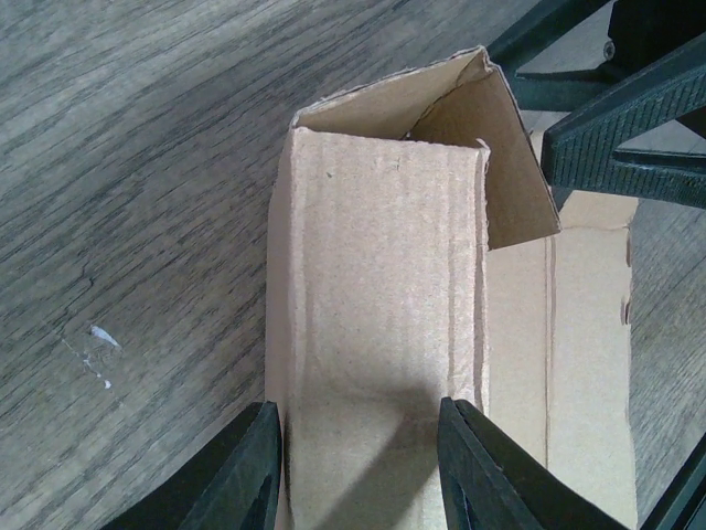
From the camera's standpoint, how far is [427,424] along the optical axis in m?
0.094

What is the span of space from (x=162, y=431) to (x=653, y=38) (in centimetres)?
22.1

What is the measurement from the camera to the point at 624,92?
96 millimetres

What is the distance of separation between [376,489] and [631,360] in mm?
213

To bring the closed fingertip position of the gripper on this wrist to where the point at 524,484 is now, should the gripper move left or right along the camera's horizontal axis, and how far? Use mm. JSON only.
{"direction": "right", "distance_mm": 22}

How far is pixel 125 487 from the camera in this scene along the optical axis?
0.158 meters

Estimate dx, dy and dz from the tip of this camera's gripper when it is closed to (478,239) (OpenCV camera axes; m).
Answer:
(0.027, -0.042, 0.004)

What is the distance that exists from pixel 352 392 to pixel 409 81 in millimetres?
73

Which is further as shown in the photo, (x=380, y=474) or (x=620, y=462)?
(x=620, y=462)

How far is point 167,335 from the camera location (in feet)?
0.541

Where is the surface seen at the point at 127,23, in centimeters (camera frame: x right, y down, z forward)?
(-8.9, -9.5, 16.5)

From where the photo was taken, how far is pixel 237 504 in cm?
6.6

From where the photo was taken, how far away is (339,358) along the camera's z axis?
90mm

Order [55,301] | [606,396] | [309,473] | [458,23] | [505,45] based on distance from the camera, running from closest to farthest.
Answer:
1. [309,473]
2. [505,45]
3. [55,301]
4. [458,23]
5. [606,396]

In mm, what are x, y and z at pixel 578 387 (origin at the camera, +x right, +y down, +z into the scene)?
(117, 63, 227)

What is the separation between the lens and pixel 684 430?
0.253 metres

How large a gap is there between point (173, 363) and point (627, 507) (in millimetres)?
250

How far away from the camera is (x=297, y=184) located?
0.090 m

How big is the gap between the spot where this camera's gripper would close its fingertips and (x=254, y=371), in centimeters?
9.1

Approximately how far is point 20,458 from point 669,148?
1.159 ft

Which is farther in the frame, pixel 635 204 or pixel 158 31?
pixel 635 204

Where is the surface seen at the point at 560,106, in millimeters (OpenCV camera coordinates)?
(72, -57, 151)

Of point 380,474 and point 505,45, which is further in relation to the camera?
point 505,45

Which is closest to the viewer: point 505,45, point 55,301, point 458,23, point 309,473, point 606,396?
point 309,473

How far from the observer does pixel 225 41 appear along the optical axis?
0.177 metres

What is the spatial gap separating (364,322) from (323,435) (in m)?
0.025

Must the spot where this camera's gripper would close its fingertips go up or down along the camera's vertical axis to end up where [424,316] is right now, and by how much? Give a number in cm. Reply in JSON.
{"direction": "up", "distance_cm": 2.4}
